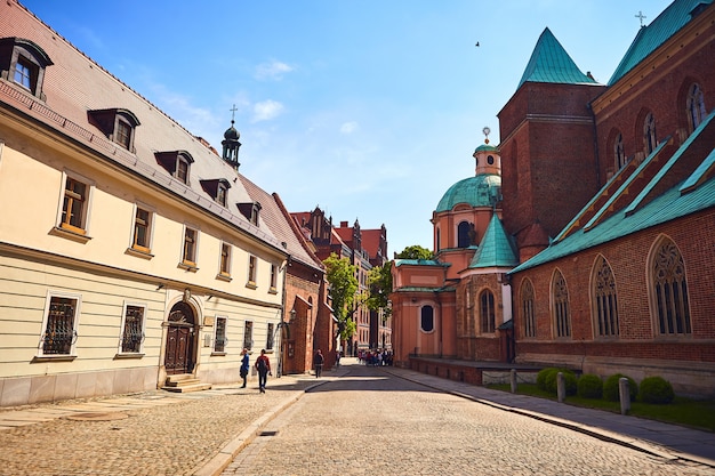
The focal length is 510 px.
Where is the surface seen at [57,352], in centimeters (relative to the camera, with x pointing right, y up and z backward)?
(-769, -293, -1303)

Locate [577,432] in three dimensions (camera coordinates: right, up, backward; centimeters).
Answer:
(458, -405, -1059)

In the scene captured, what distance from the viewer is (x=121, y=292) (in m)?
15.4

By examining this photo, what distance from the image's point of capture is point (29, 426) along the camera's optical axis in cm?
950

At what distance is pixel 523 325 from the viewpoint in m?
27.6

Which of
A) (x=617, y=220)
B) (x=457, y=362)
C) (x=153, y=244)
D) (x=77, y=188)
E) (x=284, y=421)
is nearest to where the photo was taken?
(x=284, y=421)

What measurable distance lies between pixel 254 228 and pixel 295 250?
746 centimetres

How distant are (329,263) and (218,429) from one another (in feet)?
130

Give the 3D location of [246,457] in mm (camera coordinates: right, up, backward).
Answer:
(-1729, -3406, -7895)

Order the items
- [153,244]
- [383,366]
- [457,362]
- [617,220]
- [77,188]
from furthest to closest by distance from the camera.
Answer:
1. [383,366]
2. [457,362]
3. [617,220]
4. [153,244]
5. [77,188]

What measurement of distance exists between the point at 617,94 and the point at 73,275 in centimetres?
2878

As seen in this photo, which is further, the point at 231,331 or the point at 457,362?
the point at 457,362

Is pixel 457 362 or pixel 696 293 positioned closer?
pixel 696 293

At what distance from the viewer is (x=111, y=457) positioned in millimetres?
7305

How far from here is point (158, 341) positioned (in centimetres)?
1709

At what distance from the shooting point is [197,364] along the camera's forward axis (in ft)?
63.8

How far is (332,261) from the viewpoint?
49.8 metres

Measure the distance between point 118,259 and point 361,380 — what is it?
15768mm

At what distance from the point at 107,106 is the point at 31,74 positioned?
4.16 m

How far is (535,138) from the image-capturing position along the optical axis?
3216cm

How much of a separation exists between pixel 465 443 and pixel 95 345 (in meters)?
10.7

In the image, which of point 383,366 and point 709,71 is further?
point 383,366

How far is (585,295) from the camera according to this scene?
68.2ft
